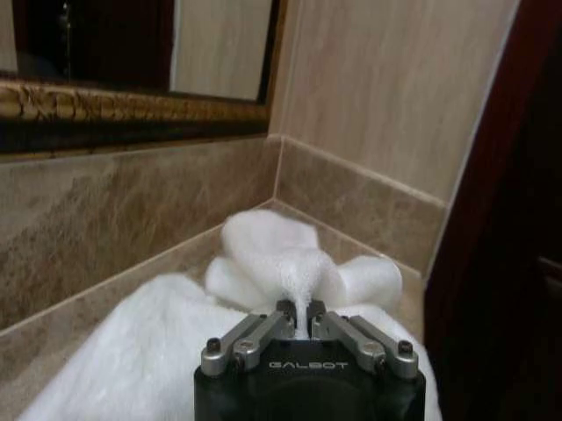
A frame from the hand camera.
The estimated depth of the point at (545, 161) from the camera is 0.571 m.
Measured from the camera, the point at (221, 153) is 0.480 m away.
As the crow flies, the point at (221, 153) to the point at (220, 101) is 0.067 m.
